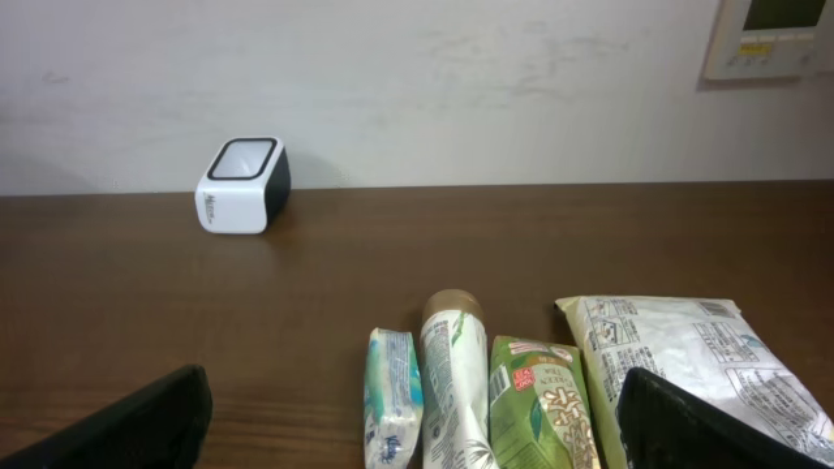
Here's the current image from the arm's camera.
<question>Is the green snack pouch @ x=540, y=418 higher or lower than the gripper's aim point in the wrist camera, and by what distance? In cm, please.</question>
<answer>Down: 11.9 cm</answer>
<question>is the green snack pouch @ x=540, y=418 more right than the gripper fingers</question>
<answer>Yes</answer>
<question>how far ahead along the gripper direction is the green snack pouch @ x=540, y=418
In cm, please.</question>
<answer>9.7 cm</answer>
